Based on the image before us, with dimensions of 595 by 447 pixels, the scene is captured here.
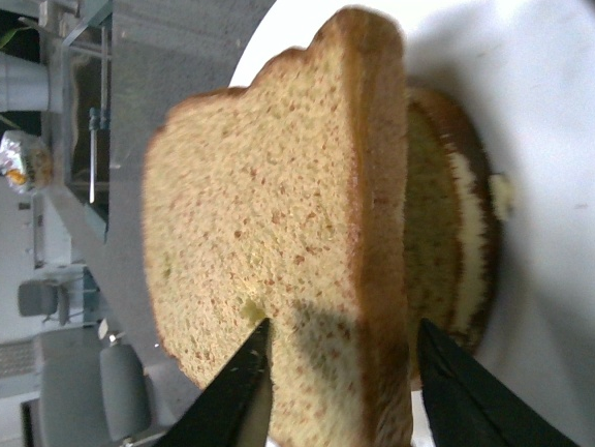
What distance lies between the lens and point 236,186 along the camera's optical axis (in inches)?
5.21

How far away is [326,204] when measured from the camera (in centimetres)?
9.6

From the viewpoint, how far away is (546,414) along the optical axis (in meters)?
0.102

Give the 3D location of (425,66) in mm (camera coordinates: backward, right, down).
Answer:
(-131, 40, -50)

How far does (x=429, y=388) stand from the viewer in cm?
9.2

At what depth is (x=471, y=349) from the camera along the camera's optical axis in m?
0.117

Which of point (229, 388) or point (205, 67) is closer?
point (229, 388)

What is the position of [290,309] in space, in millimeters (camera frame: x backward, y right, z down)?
(-110, -2, 23)

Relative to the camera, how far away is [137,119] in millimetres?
485

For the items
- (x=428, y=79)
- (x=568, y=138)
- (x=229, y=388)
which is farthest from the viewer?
(x=428, y=79)

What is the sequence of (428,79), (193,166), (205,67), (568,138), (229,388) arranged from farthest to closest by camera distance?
(205,67)
(193,166)
(428,79)
(568,138)
(229,388)

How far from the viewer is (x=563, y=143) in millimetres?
98

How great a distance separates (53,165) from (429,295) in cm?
135.0

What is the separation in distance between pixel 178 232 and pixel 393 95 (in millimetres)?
115

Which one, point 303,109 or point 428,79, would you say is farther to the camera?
point 428,79

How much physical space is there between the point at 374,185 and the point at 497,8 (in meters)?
0.065

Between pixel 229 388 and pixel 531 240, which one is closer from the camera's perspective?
pixel 229 388

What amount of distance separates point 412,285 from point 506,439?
2.25 inches

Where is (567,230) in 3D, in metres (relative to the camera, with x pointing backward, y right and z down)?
(-0.099, 0.066, 0.002)

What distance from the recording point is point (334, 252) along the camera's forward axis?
0.310 ft

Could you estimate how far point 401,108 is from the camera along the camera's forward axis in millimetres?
93

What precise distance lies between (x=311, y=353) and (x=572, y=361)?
64mm

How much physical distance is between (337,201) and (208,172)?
0.234ft
